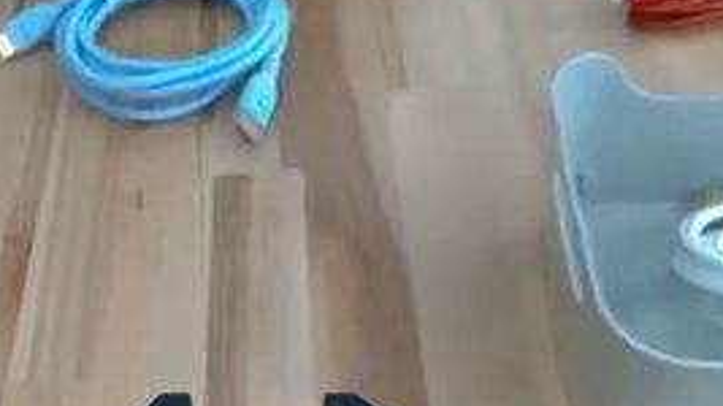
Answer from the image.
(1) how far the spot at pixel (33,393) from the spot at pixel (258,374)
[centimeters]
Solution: Looks like 9.6 cm.
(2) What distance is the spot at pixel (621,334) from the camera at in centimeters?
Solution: Its depth is about 27.1 cm.
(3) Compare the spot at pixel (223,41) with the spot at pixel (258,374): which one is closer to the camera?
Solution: The spot at pixel (258,374) sits closer.
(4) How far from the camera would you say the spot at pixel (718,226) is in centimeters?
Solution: About 35.9 cm from the camera.
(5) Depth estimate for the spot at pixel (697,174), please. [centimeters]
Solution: It's 39.8 cm away.
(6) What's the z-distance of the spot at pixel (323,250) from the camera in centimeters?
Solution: Roughly 39.7 cm from the viewpoint.
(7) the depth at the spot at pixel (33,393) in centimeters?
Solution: Close to 34.7 cm.
